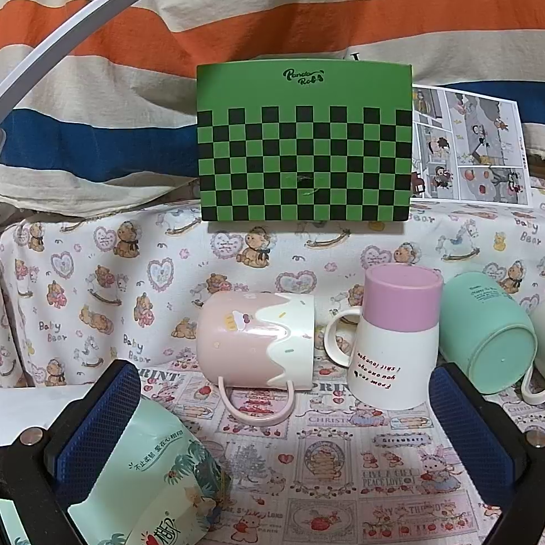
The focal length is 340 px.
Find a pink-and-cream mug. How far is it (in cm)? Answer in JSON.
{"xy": [256, 346], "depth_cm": 25.5}
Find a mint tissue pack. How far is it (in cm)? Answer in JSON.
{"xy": [159, 497], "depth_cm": 14.1}
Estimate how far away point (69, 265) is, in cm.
33.0
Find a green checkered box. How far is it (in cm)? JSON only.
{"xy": [305, 148], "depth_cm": 26.0}
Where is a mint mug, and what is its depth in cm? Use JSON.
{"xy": [487, 341], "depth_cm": 23.4}
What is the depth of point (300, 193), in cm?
27.4
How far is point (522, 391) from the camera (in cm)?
24.2
